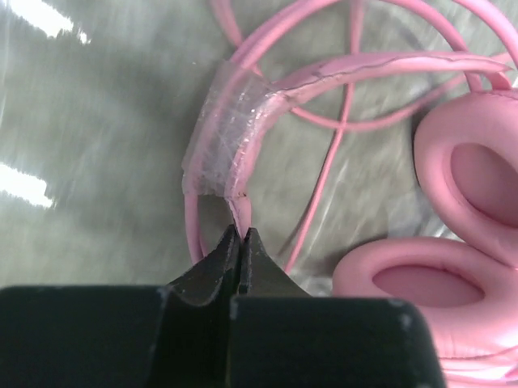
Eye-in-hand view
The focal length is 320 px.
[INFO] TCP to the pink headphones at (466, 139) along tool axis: 5.7 centimetres
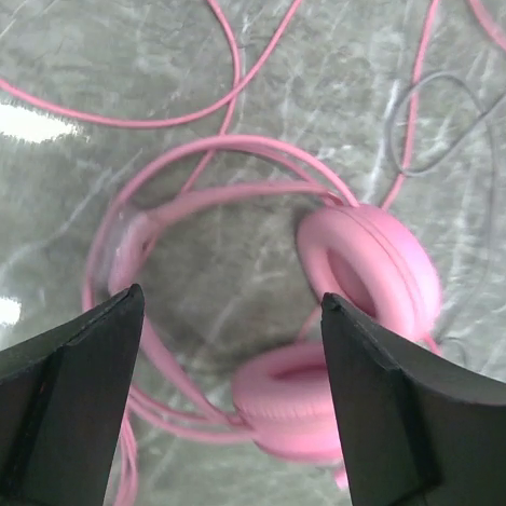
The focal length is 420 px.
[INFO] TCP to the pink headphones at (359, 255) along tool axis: 7.2 centimetres
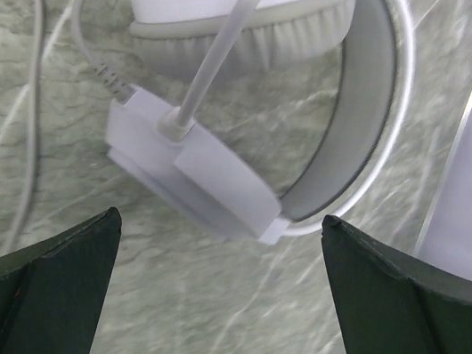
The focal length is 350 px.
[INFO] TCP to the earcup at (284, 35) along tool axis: 3.5 centimetres
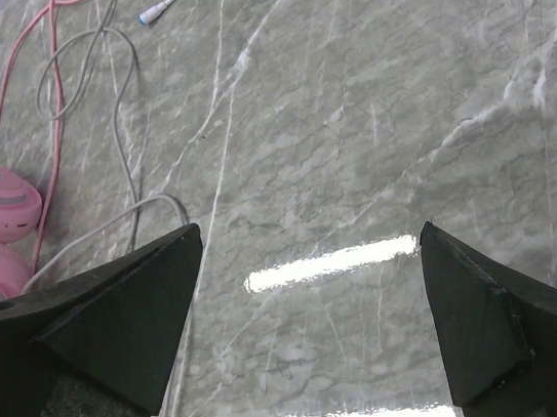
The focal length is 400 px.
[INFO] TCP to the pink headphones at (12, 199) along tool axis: 14.9 centimetres
